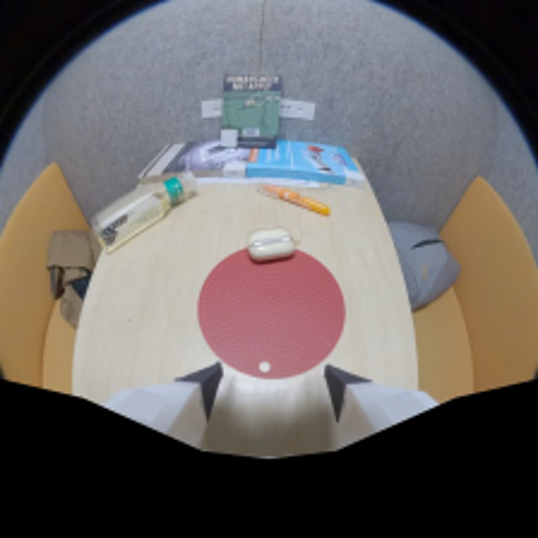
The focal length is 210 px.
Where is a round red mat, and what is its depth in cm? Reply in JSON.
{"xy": [272, 313], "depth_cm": 23.5}
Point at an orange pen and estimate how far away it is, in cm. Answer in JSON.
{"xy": [296, 200], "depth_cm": 34.4}
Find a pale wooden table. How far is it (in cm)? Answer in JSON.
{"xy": [133, 325], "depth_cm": 21.5}
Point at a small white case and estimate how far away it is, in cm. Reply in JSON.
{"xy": [270, 246], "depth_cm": 26.0}
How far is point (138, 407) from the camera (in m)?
0.059
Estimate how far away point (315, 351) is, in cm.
21.1
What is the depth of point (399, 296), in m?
0.257
